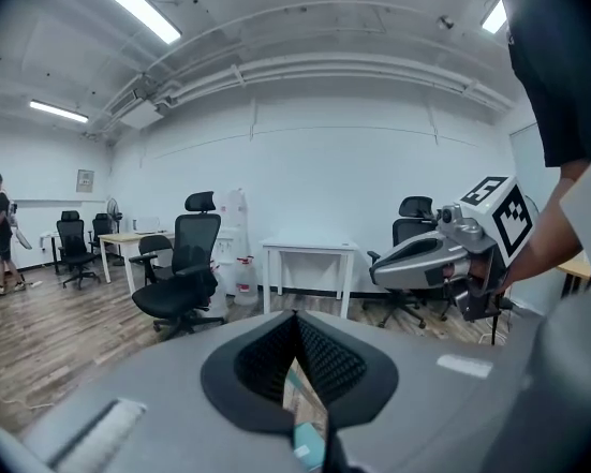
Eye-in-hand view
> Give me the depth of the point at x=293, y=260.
200.9 cm
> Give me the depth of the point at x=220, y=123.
200.6 cm
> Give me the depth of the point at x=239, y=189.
199.2 cm
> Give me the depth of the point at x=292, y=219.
197.7 cm
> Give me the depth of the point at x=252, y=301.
176.8 cm
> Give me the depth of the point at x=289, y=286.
206.5 cm
